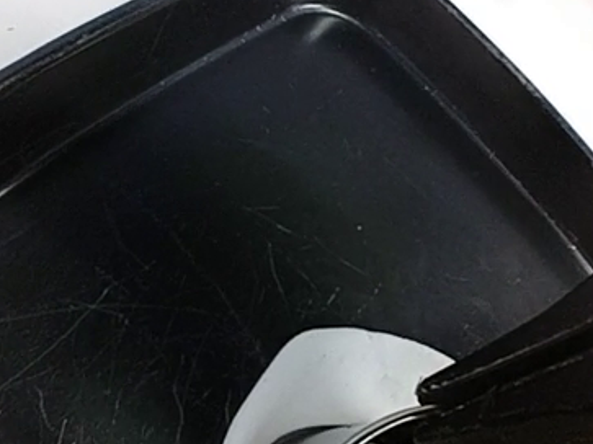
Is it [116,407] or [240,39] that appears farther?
[240,39]

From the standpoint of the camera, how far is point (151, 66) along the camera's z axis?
5.31 inches

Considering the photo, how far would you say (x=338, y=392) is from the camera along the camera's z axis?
12.4 cm

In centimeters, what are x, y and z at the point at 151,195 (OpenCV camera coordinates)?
(-3.4, -0.6, 12.5)

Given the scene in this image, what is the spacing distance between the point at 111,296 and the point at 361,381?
0.06 metres

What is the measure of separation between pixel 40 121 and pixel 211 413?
7.6 centimetres

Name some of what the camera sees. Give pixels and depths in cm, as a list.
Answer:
- black tray (110, 175): 12.4 cm

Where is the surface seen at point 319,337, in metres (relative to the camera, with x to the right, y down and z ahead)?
(0.005, 0.027, 0.127)

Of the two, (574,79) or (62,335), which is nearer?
(62,335)

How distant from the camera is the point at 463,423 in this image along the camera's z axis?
0.10 meters

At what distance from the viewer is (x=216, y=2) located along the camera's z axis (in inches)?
5.77

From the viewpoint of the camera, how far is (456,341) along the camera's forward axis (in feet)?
0.46

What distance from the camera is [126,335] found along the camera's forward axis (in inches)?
4.40

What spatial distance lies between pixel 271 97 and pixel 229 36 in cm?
2.3

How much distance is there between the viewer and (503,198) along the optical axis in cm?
16.6

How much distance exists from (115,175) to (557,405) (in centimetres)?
10.4

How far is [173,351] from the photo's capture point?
0.11 meters
